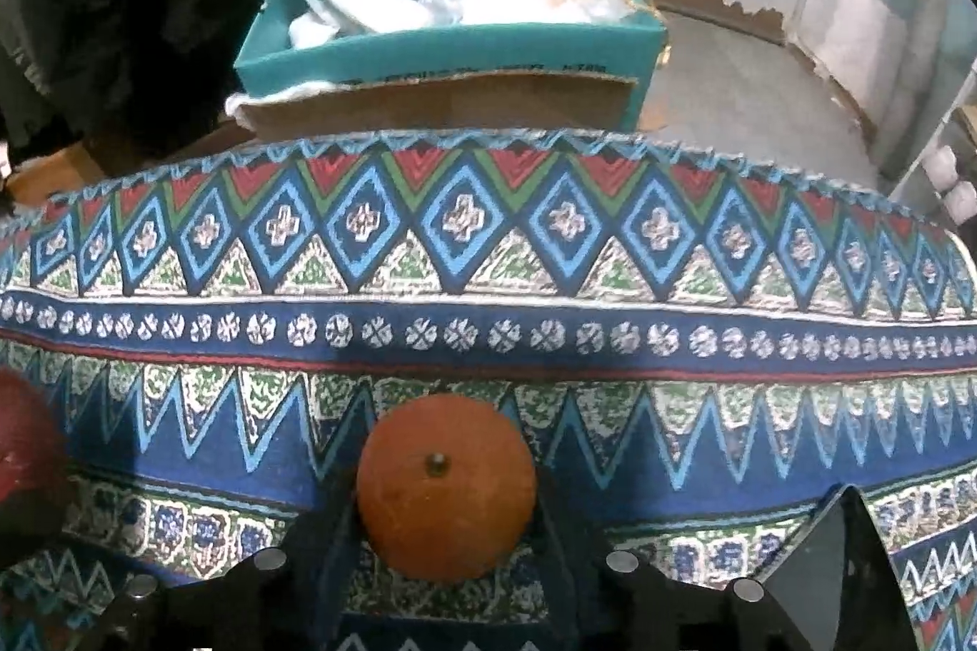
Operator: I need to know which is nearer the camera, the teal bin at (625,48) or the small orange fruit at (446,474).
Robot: The small orange fruit.
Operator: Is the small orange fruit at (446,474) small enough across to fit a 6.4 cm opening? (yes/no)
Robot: yes
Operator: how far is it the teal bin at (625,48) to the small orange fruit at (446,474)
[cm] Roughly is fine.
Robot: Around 35 cm, point to point.
